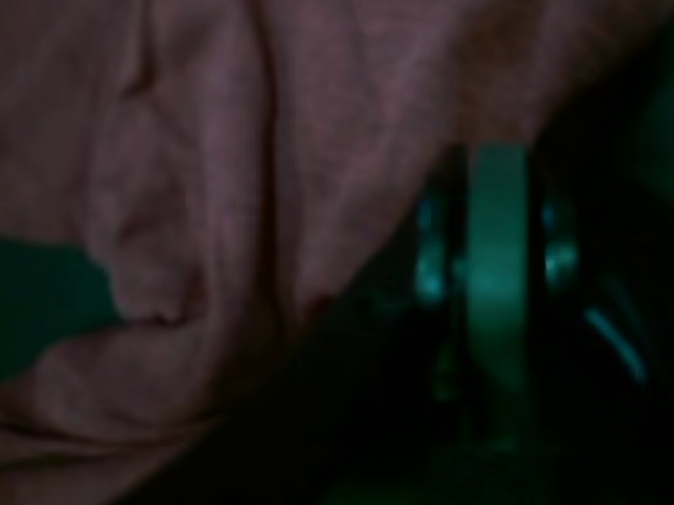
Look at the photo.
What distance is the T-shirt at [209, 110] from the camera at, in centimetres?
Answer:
15
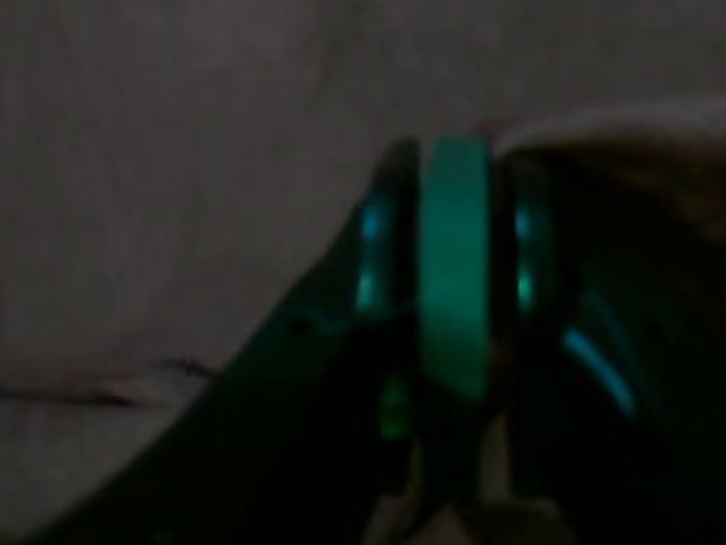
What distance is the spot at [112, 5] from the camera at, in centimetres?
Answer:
21
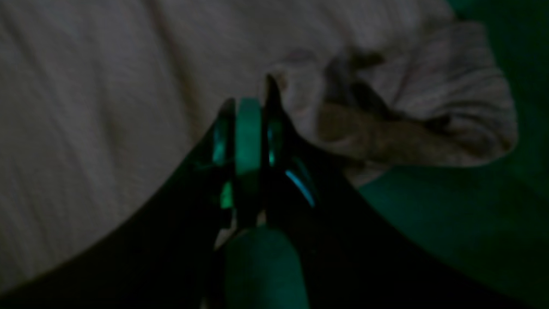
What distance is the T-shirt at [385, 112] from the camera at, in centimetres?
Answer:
13
